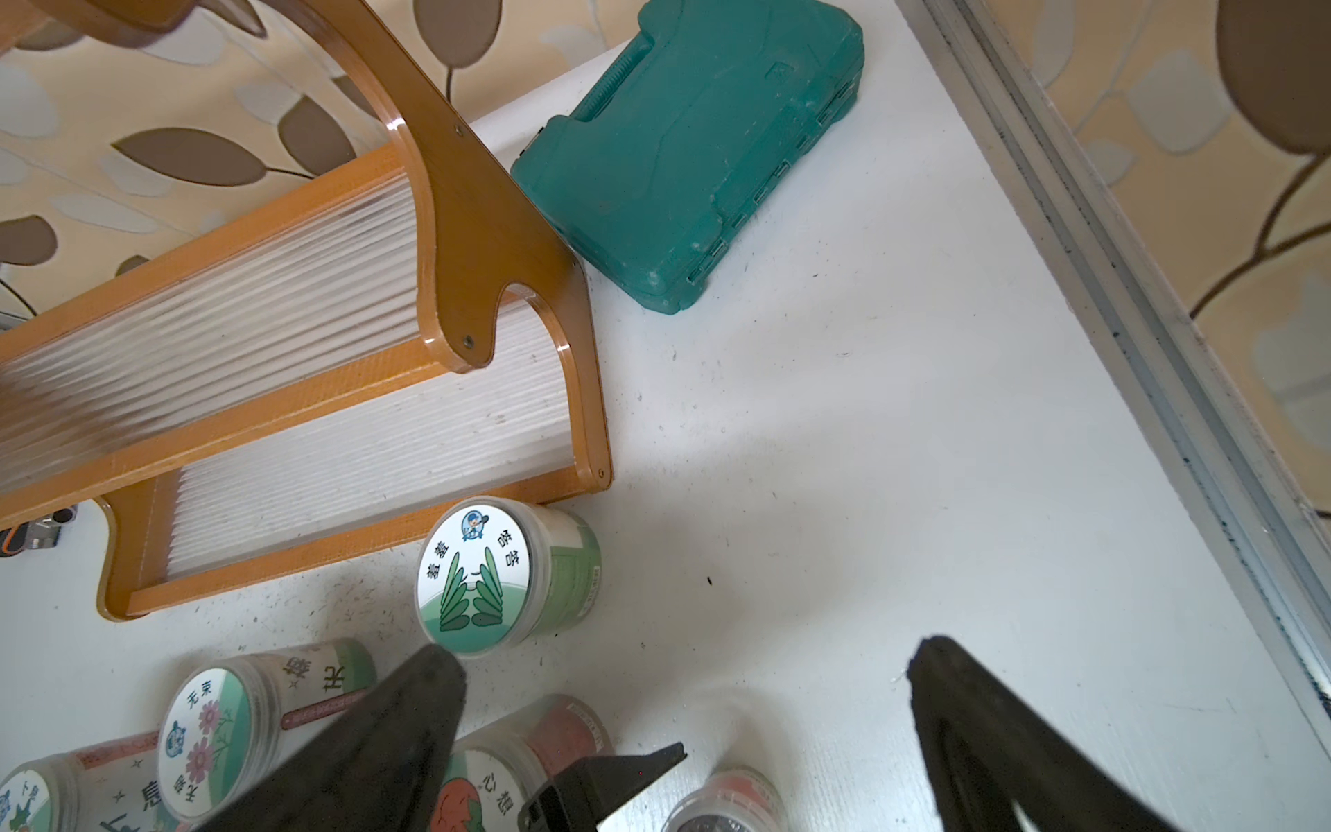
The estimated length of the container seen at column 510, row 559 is 11.2 cm.
